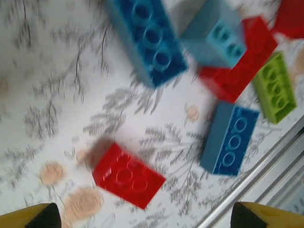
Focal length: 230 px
Prompt: What lateral correction lines the TCP up with the red brick at (128, 175), in cm? Just the number. Positive means right.
Response: -1.2

Prompt: How far should the end effector advance along its axis to be level with the red brick at (128, 175), in cm? Just the number.
Response: 6.9

